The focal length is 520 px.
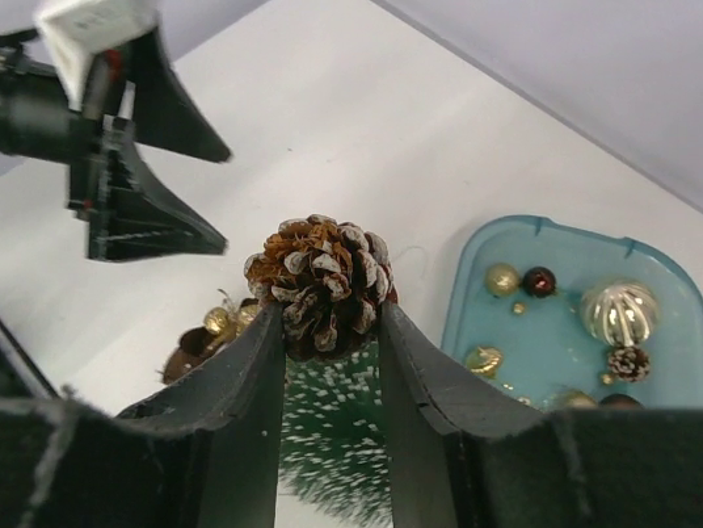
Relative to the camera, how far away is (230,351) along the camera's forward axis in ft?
0.342

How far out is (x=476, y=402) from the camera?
78mm

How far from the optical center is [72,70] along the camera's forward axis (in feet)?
0.809

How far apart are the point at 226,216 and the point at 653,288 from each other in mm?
495

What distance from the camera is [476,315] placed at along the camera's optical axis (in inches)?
23.42

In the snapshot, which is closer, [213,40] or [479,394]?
[479,394]

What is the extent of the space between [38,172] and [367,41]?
0.511m

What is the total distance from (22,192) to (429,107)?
22.12 inches

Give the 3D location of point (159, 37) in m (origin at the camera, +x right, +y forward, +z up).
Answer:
(-0.126, 0.327, 0.148)

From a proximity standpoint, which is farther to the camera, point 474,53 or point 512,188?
point 474,53

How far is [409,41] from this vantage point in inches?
31.20

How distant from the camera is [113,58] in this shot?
11.02 inches

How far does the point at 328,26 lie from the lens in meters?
0.801

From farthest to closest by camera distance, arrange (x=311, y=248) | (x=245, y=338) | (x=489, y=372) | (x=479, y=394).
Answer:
(x=489, y=372) > (x=311, y=248) > (x=245, y=338) > (x=479, y=394)

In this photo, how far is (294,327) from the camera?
0.456ft

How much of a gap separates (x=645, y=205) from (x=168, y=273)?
0.612m

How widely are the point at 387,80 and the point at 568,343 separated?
44.1 centimetres

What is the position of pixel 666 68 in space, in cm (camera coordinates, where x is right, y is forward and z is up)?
(36.8, 60.0, 22.7)

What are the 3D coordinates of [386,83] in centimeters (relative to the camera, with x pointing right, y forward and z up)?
(5.1, 75.1, 26.5)

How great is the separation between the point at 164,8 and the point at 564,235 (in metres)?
0.634

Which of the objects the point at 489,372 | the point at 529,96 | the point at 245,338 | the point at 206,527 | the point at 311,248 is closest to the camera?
the point at 206,527

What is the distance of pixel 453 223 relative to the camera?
0.649 m

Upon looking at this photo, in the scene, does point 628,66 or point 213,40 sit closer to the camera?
point 628,66
